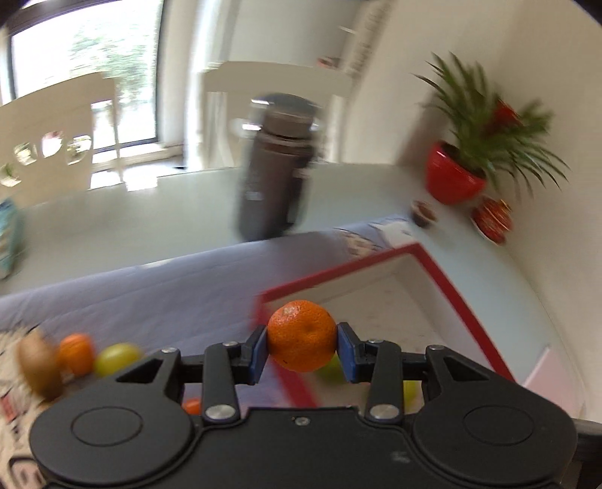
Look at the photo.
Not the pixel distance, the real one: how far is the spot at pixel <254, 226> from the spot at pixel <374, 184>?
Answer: Close to 0.31 m.
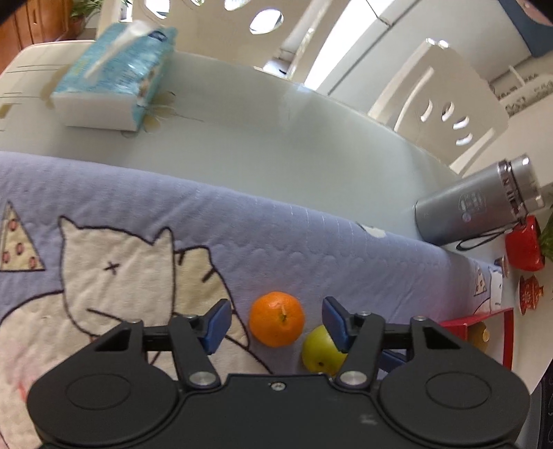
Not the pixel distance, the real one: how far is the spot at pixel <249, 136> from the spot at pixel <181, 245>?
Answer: Close to 0.14 m.
